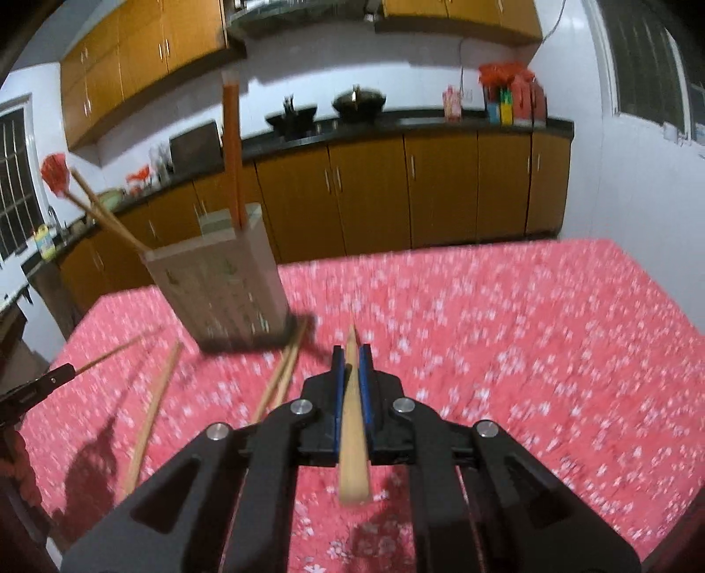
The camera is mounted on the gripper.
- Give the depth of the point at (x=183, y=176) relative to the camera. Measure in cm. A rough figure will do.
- 126 cm
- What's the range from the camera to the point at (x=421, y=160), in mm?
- 1249 mm
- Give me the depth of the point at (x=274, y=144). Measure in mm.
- 1290 mm
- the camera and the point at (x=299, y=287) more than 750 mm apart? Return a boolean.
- False
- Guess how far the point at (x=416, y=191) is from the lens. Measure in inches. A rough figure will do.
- 53 in
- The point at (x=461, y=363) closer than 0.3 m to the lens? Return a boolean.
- True
